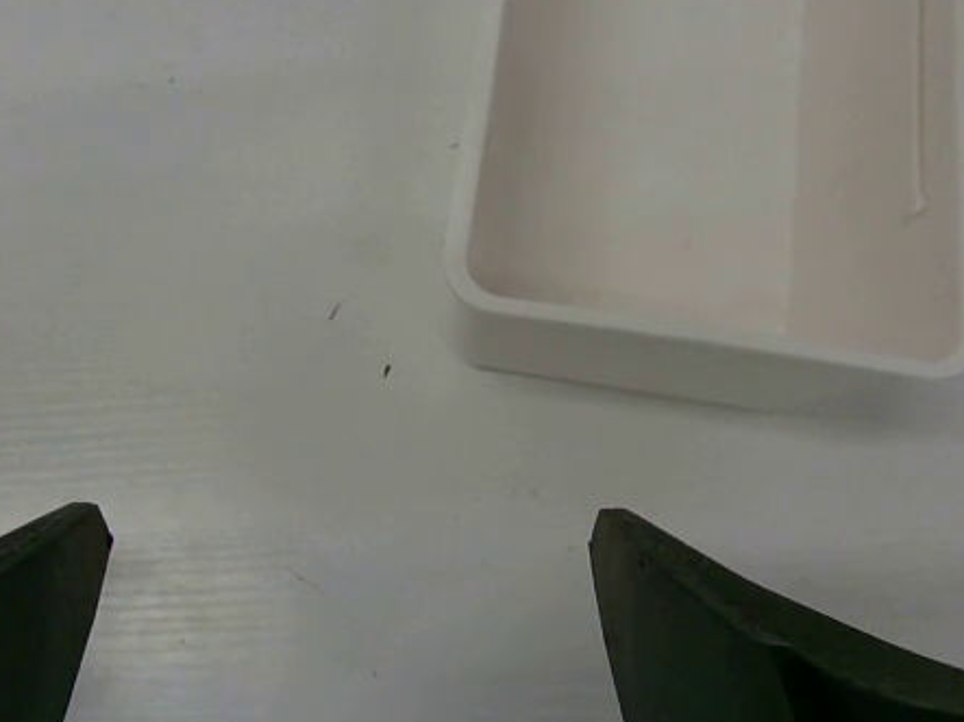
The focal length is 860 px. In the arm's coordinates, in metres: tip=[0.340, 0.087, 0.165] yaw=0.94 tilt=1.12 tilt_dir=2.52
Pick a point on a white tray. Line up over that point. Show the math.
White tray: at (719, 183)
Spot straight below the gripper: (376, 582)
Gap right in the image ≈ 0.133 m
Gap up in the image ≈ 0.152 m
Image right, in the arm's axes = (cos(yaw), sin(yaw)) = (cos(0.94), sin(0.94)) = (0.590, 0.808)
Image up, in the arm's axes = (-sin(yaw), cos(yaw)) = (-0.808, 0.590)
Move = gap right × image right + gap up × image up = 0.133 × (0.590, 0.808) + 0.152 × (-0.808, 0.590) = (-0.044, 0.197) m
New position = tip + move = (0.340, 0.087) + (-0.044, 0.197) = (0.296, 0.284) m
Distance to move = √((-0.044)² + 0.197²) = 0.202 m
Lined up before moving (within 0.02 m)? 0.202 ≥ 0.02, so no
